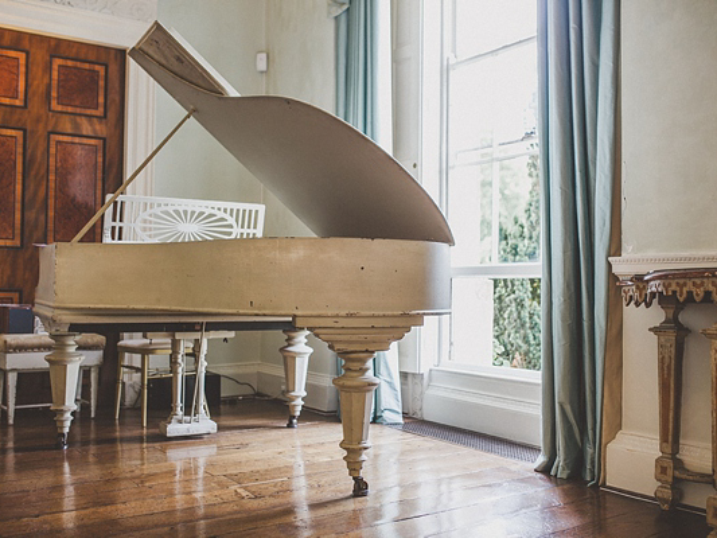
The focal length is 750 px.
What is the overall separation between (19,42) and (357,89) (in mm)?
2089

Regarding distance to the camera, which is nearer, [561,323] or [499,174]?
[561,323]

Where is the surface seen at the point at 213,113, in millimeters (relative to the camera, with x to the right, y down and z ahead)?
(-512, -548, 2639)

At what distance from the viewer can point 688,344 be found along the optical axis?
2575mm

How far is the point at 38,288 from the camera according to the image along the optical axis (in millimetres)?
3207

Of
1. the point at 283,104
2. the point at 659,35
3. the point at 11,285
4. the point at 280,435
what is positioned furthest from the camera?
the point at 11,285

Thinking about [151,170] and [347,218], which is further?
[151,170]

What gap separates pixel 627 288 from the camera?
2438 millimetres

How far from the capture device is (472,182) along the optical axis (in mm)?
4061

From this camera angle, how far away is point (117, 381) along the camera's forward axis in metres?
4.11

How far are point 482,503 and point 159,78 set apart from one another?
1.89 metres

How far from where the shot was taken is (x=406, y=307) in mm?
2245

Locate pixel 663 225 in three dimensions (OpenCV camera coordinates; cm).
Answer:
(108, -15, 263)

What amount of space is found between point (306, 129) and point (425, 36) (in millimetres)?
2109

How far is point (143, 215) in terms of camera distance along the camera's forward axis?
3.87m

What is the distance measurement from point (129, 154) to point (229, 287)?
2.99 m

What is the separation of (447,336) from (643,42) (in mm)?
1979

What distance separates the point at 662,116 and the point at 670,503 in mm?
1335

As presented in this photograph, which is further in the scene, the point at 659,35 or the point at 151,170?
the point at 151,170

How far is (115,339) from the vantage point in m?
4.79

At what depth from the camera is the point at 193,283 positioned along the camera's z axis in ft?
7.32

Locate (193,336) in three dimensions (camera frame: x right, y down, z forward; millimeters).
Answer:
(-792, 325, 3581)

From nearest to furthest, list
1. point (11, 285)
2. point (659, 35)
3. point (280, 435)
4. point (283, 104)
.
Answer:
point (283, 104), point (659, 35), point (280, 435), point (11, 285)
